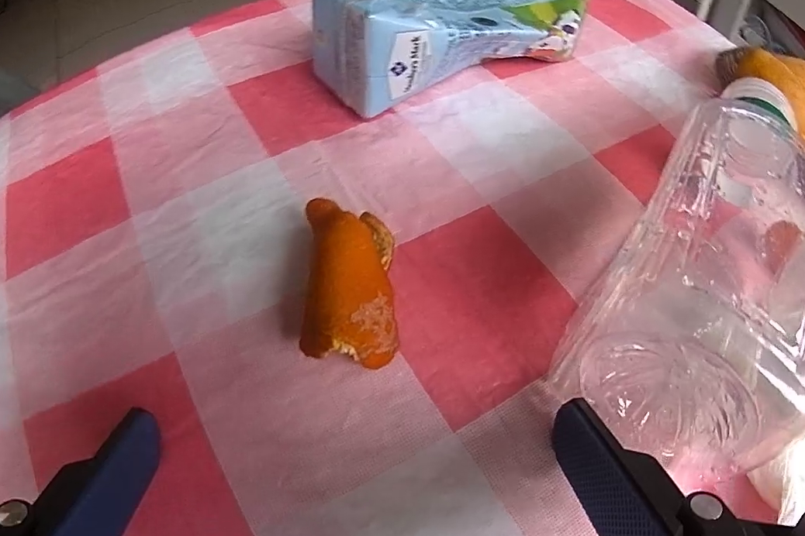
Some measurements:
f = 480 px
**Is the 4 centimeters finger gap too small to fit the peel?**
No.

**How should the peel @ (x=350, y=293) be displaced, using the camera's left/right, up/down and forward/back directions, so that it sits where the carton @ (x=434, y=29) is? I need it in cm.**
Right 2.7 centimeters, up 8.6 centimeters, forward 2.8 centimeters.

